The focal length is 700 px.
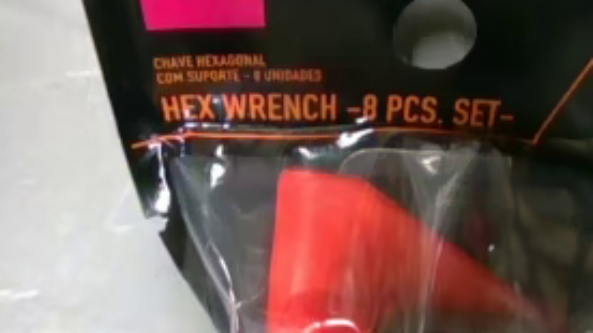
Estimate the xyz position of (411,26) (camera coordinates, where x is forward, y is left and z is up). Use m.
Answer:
(0.077, -0.013, 0.016)

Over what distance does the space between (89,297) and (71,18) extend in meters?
0.04

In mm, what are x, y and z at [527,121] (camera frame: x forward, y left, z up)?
(79, -27, 5)

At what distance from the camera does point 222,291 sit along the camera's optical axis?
0.08 m

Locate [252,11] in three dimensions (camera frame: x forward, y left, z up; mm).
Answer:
(79, 5, 17)

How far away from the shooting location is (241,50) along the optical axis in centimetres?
8.0

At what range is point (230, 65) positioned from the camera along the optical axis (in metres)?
0.08

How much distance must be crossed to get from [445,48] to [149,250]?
0.06m

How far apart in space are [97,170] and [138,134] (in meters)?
0.02

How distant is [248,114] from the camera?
0.272 feet

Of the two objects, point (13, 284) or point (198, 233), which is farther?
point (13, 284)

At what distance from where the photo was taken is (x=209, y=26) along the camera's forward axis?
0.08 meters

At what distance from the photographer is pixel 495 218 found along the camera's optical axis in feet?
0.25

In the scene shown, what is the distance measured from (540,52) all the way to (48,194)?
0.235ft

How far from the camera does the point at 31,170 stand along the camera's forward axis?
106mm

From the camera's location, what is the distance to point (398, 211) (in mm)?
76

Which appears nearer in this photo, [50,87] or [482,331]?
[482,331]

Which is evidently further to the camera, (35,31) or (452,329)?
(35,31)

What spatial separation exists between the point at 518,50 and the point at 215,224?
0.132 feet

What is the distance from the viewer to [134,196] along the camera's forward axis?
0.11m

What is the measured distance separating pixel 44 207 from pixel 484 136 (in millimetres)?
65
